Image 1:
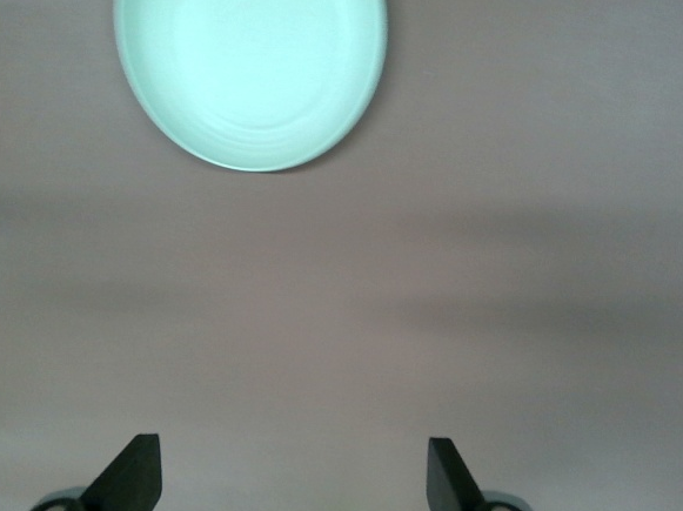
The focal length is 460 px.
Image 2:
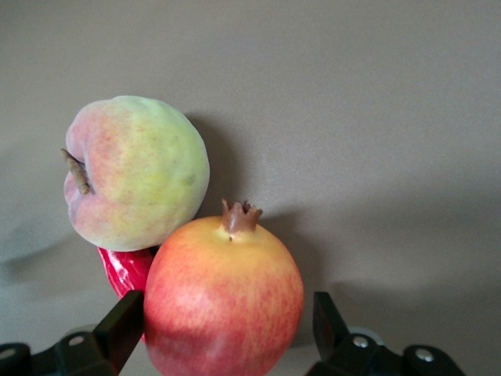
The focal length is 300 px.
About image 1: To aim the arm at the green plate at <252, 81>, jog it 0.06 meters left and 0.21 meters up.
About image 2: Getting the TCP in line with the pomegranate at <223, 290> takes 0.00 meters left and 0.03 meters up.
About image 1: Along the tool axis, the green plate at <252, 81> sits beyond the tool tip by 0.28 meters.
